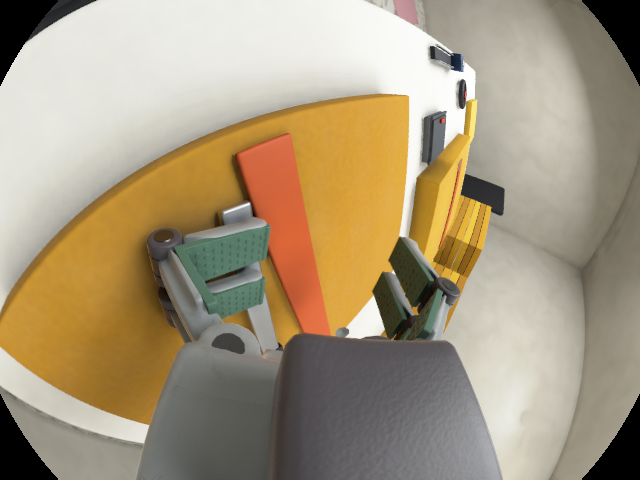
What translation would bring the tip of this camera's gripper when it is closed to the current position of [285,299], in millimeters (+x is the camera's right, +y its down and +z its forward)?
(-25, 38, 32)

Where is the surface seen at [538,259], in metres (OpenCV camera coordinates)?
(2.998, 0.268, 1.825)

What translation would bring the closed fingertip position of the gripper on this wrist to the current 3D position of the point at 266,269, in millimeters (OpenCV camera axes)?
(-33, 9, 4)

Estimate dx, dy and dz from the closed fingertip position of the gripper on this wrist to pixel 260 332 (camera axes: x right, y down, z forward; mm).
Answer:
(-43, 61, 14)

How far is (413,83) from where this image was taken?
0.266 meters

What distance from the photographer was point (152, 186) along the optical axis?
6.8 cm

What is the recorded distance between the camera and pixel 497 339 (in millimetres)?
1373

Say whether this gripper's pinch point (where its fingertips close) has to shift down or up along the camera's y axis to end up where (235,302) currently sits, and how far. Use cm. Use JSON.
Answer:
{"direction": "down", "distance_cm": 2.3}

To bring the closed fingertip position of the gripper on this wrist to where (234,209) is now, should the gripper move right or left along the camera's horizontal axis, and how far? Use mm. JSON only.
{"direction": "left", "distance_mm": 39}

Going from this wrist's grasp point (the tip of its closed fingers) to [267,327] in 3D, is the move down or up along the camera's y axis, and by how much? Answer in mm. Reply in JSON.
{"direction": "down", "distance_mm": 58}

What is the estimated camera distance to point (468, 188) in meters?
1.860

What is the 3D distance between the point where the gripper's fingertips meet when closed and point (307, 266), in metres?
0.032

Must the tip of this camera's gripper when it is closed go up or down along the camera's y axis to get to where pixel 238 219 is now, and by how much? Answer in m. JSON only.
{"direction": "up", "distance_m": 0.021}

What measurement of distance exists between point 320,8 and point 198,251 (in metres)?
0.215

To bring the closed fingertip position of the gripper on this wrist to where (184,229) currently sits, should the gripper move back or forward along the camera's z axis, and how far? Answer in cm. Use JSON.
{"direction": "back", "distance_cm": 4.9}

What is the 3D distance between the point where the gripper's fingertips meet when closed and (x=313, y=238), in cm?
3.1

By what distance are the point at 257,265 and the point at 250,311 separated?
0.117 ft

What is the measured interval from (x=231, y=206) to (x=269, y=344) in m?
0.126

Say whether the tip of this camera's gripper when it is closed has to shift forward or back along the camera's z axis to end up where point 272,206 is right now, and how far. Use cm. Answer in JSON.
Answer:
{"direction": "back", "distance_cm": 1.8}

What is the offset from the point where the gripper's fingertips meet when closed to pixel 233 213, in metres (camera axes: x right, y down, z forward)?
(-0.040, -0.023, -0.037)
